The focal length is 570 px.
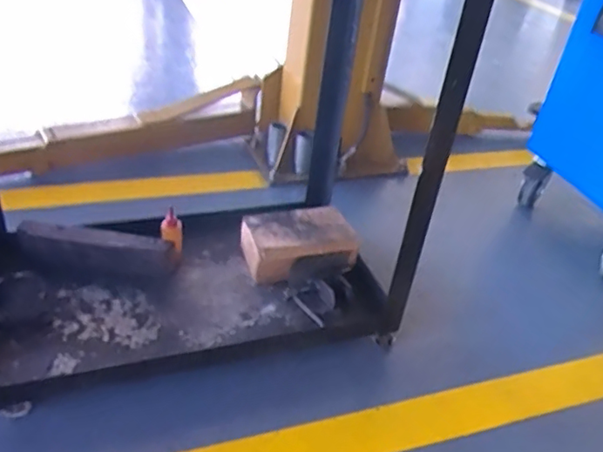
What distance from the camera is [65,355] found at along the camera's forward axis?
1060mm

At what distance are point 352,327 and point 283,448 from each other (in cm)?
30.5

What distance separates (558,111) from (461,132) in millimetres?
511

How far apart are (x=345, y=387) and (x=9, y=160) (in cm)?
118.2

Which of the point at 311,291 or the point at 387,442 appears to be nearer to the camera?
the point at 387,442

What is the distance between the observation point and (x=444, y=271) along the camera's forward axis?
181.7 cm

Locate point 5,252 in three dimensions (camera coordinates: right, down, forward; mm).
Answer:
(-672, 60, 1293)

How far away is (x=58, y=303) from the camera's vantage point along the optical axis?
1158 millimetres

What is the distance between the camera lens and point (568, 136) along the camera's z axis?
1.562 meters

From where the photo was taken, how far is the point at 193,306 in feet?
3.930

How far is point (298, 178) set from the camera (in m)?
1.774

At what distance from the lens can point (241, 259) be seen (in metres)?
1.335

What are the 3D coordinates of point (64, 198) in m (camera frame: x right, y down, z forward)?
(-0.682, -0.080, 1.645)

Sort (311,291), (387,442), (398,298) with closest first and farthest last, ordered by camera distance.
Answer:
(387,442) < (398,298) < (311,291)

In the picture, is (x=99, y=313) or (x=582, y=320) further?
(x=582, y=320)

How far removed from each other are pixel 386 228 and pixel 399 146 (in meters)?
0.323

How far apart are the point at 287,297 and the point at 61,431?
50.6 cm

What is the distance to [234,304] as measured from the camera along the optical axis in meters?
1.218

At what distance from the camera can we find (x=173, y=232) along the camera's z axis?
123.7cm

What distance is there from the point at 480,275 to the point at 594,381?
2.302ft

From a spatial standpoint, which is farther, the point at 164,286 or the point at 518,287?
the point at 518,287

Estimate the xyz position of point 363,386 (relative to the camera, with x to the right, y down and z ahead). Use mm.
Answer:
(128, 330, 1160)

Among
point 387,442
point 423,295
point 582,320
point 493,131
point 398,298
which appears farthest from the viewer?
point 493,131
